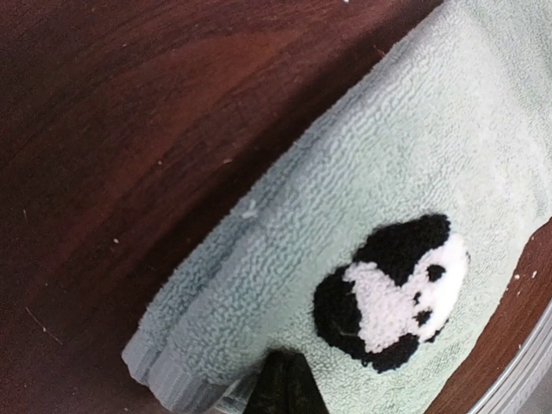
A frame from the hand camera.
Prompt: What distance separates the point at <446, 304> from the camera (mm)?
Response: 100 mm

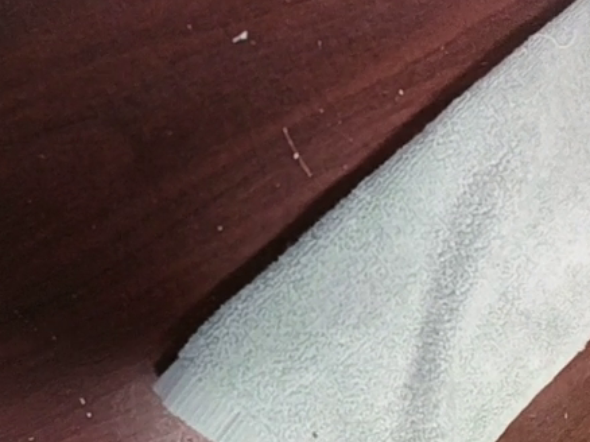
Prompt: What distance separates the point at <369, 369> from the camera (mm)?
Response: 155 mm

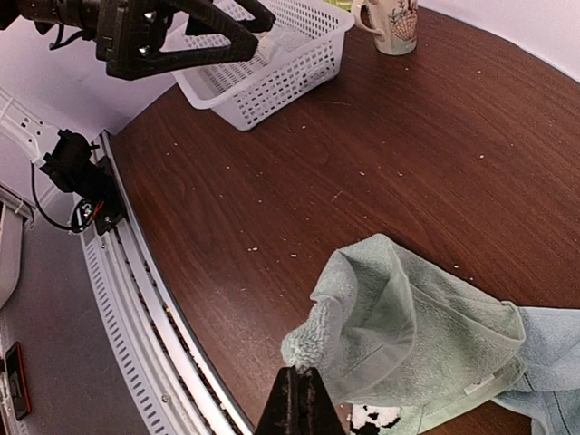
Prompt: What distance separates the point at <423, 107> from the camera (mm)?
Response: 394 mm

